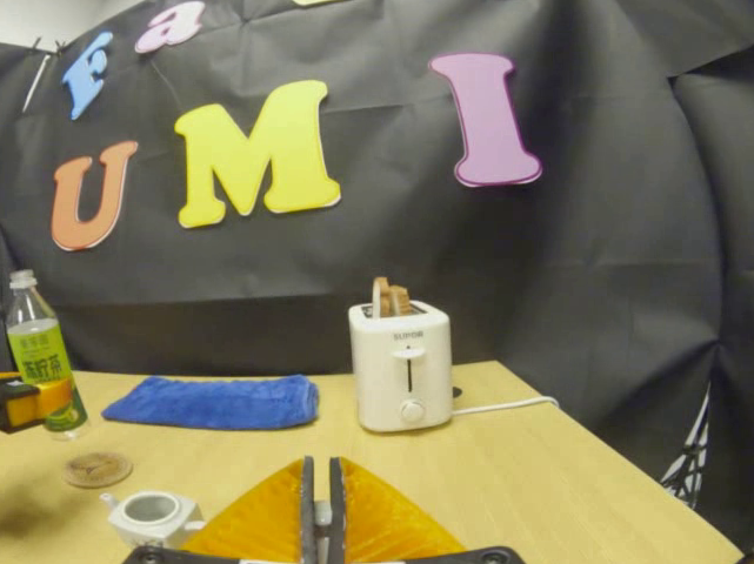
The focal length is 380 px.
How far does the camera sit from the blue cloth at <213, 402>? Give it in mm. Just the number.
565
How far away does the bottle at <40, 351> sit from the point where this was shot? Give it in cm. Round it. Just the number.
26
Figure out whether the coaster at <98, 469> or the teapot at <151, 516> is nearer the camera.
teapot
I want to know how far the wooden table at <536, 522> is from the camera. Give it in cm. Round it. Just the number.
22
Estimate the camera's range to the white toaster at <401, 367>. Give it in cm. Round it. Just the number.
44
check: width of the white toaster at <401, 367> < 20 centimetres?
Yep
